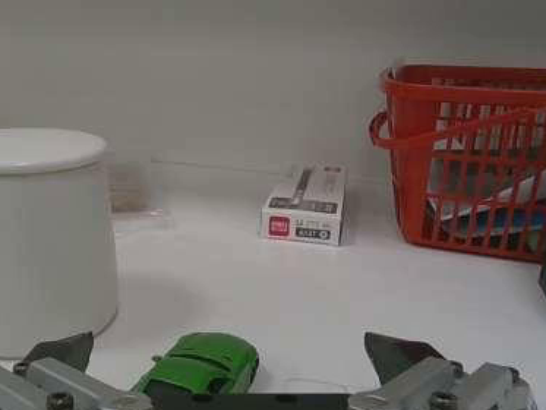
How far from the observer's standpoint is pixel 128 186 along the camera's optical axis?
0.497 metres

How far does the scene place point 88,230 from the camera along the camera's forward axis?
10.44 inches

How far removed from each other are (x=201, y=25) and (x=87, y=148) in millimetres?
350

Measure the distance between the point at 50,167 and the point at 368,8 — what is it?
0.387 metres

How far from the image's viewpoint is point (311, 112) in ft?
1.903

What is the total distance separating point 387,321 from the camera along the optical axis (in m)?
0.320

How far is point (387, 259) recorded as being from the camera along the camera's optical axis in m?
0.400

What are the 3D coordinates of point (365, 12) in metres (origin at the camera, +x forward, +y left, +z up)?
(0.542, -0.083, 0.177)

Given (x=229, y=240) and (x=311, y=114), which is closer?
(x=229, y=240)

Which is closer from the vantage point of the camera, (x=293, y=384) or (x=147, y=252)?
(x=293, y=384)

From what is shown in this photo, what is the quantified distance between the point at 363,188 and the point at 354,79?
0.341 feet

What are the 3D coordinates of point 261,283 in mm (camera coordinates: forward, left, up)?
(356, 8, -49)

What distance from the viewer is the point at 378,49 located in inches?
21.60

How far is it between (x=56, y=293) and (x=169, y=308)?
0.074m

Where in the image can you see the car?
[196, 363]

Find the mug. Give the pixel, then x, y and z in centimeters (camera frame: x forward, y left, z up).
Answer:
(12, 237), at (24.1, 11.5, -1.5)

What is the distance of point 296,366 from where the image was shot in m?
0.273

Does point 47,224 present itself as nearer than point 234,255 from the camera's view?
Yes

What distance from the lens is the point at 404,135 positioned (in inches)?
15.75
